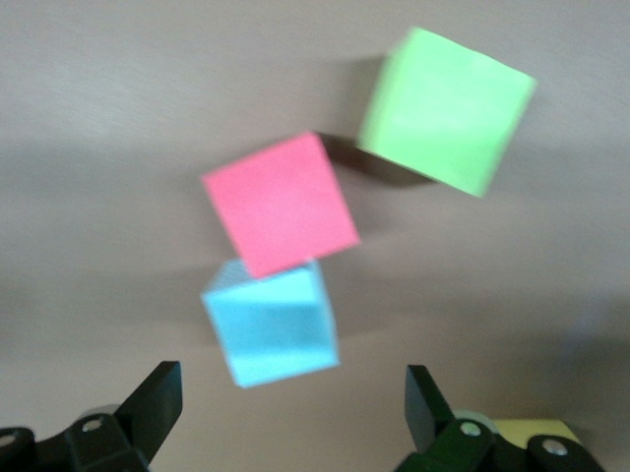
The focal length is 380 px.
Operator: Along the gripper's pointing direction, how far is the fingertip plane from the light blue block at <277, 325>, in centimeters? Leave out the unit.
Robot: 4.9
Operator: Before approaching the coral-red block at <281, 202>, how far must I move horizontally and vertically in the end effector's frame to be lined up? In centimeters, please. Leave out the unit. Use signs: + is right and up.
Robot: (-0.8, 7.9)
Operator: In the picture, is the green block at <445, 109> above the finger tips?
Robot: yes
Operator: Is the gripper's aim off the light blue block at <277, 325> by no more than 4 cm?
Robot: yes
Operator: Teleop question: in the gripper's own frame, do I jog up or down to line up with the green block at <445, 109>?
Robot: up
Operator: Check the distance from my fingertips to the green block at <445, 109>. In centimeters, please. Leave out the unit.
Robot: 14.4
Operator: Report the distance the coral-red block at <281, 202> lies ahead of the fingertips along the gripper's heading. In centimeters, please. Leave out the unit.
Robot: 3.5
